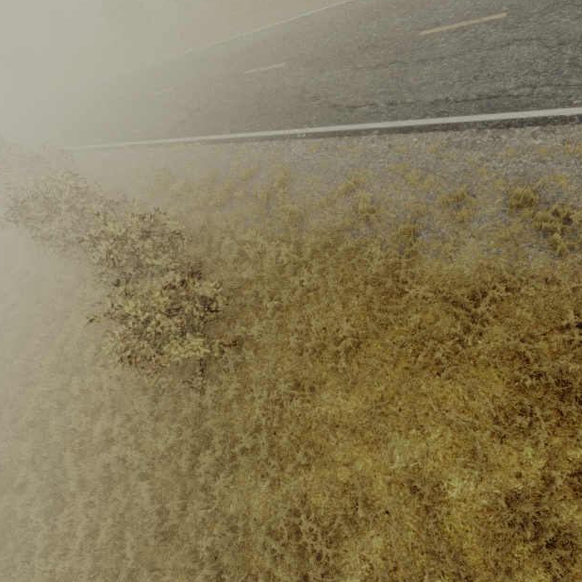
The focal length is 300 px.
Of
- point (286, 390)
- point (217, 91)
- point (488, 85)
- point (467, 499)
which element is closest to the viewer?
point (467, 499)

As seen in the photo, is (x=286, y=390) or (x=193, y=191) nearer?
(x=286, y=390)

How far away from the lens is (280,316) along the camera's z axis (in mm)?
7544

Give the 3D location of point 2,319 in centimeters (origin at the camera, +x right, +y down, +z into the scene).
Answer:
(-1260, 123, 1317)

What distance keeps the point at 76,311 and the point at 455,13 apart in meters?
15.8

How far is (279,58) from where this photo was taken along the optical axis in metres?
12.5

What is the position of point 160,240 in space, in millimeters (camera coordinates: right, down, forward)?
(-3889, -1525, 9006)

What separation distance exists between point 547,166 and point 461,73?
12.2ft

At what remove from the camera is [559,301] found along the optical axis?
505cm

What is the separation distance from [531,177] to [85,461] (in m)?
12.6

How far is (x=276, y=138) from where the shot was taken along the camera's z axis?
10480mm

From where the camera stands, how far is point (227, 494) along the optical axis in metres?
6.12

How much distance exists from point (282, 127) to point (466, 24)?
595 centimetres

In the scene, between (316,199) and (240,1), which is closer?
(316,199)

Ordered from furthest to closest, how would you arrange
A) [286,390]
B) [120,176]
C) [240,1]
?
1. [240,1]
2. [120,176]
3. [286,390]

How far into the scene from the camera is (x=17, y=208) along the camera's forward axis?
33.5 ft

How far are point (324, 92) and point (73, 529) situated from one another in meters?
14.2

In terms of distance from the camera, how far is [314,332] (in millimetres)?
6801

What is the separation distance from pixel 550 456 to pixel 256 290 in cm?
651

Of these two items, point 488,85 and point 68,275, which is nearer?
point 488,85

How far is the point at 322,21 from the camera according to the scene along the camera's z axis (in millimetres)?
12388

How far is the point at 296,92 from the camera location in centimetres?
1086

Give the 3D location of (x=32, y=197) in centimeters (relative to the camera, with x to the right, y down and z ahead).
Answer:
(-880, -318, 1024)
